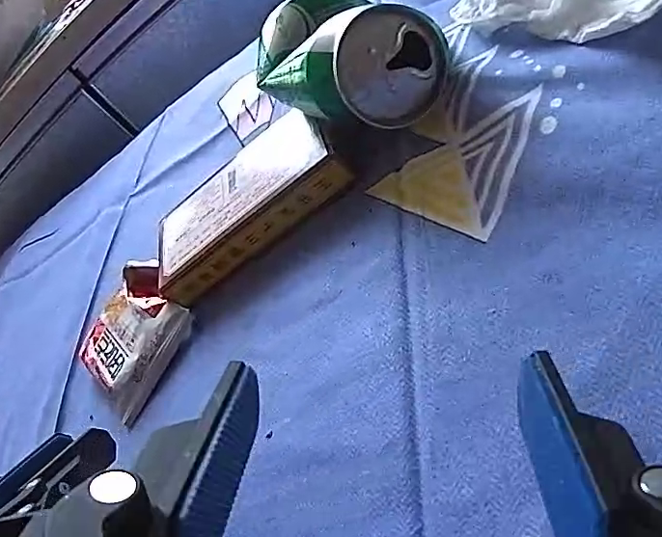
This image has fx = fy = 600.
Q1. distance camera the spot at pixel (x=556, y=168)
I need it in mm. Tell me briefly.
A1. 206 millimetres from the camera.

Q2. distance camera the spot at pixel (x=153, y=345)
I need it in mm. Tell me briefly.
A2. 305 millimetres from the camera.

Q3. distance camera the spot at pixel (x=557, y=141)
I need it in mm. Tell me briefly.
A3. 209 millimetres from the camera.

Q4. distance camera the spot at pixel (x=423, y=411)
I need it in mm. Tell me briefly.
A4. 197 millimetres from the camera.

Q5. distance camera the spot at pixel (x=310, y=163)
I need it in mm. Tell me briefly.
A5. 276 millimetres from the camera.

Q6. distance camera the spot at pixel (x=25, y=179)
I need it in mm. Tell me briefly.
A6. 777 millimetres from the camera.

